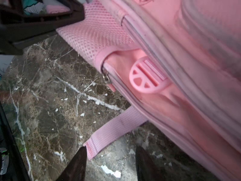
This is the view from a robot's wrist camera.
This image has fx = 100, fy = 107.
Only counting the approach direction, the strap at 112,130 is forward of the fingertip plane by 5 cm.
